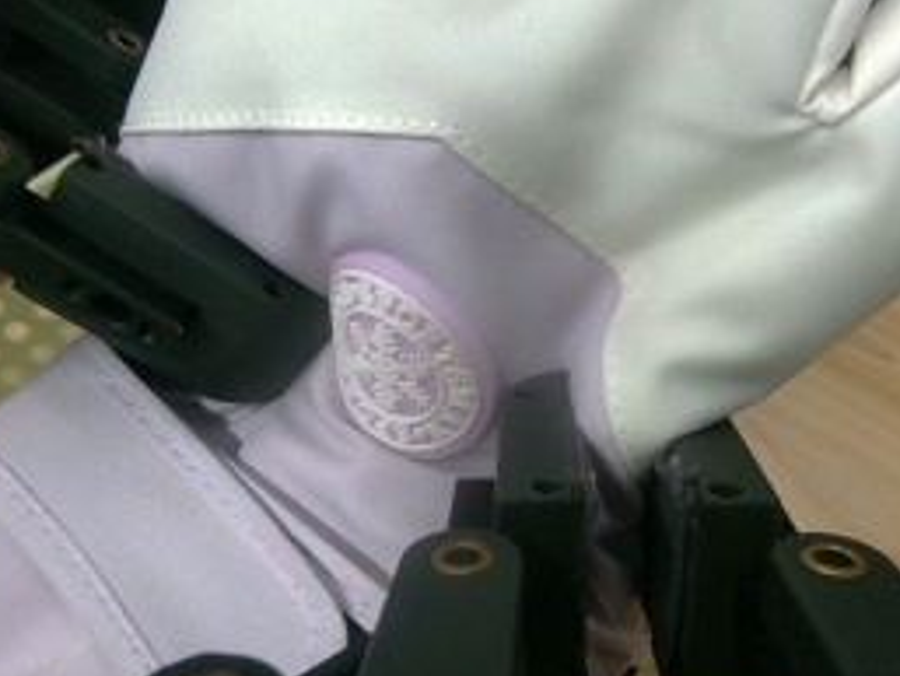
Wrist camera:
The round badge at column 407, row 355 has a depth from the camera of 9.2cm.
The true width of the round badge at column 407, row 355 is 2.7cm.
